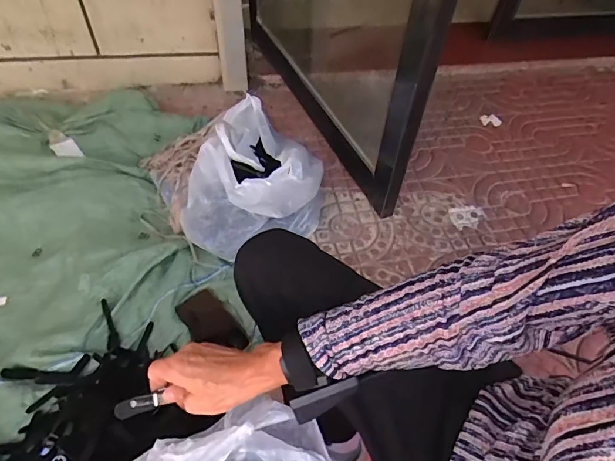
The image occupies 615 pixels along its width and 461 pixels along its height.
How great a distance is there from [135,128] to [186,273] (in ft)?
1.585

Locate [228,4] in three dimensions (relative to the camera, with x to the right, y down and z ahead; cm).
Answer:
(-21.9, -63.3, 119.6)

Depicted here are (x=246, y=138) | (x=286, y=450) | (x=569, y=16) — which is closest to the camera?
(x=286, y=450)

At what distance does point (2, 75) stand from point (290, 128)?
0.847m

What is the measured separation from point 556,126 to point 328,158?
0.966 m

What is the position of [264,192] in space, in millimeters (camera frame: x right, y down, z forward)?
(-84, -75, 840)

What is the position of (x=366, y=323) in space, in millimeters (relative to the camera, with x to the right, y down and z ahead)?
(52, 82, 366)

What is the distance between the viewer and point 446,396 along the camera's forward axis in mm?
414

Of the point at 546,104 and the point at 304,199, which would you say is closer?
the point at 304,199

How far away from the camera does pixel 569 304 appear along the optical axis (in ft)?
0.864

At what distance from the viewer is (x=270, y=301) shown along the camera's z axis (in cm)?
47.2

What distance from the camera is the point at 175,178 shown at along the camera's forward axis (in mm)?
1024

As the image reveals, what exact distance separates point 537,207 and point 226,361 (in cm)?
114.8

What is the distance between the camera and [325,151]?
1266mm

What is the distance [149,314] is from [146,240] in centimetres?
21.6

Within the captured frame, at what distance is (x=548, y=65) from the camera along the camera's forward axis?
6.236 ft

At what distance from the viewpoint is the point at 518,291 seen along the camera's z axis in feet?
0.950

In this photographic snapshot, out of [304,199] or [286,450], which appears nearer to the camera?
[286,450]

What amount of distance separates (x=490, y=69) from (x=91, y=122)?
62.86 inches

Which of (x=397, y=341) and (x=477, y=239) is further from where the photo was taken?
(x=477, y=239)

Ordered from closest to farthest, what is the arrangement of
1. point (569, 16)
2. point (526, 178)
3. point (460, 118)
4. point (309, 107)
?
point (309, 107) < point (526, 178) < point (460, 118) < point (569, 16)

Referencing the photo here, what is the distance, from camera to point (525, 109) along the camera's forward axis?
1.622m

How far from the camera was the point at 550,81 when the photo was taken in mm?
1828
